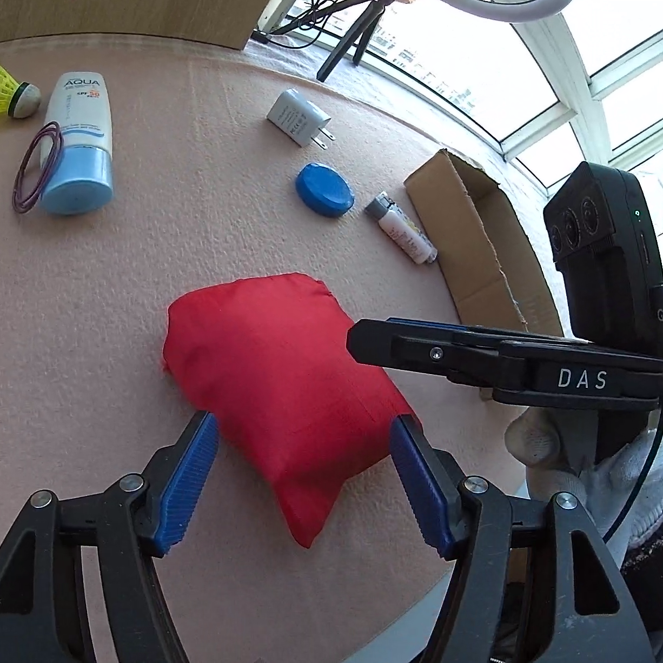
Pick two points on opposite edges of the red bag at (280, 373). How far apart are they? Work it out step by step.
True size ≈ 10.8 cm
Endpoints: (212, 286), (358, 474)
Size in pixels = √((358 - 212)² + (474 - 286)²) = 238 px
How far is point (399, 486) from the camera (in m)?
0.20
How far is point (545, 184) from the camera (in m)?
1.20
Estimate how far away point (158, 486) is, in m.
0.07
